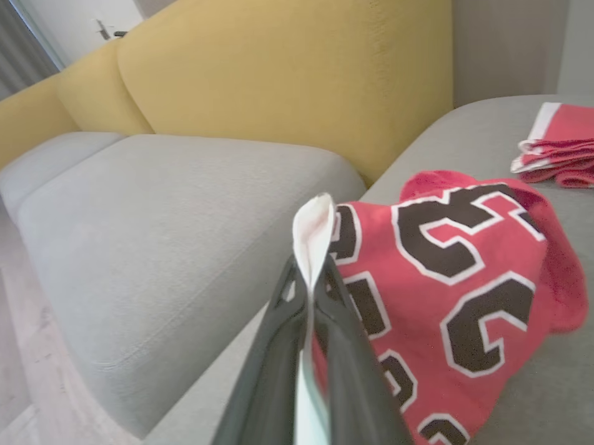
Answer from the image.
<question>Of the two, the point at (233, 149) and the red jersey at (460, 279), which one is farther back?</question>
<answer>That's the point at (233, 149).</answer>
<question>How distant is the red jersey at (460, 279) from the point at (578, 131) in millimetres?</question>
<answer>The distance is about 304 millimeters.</answer>
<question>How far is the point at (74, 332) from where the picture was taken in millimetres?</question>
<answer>434 millimeters.</answer>
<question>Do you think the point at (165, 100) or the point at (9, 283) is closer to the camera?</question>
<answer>Going with the point at (165, 100).</answer>
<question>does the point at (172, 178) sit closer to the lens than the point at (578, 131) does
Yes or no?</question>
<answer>no</answer>
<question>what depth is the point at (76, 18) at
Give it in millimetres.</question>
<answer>Depth: 1812 millimeters.</answer>
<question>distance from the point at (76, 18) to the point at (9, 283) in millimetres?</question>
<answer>Roughly 1529 millimeters.</answer>
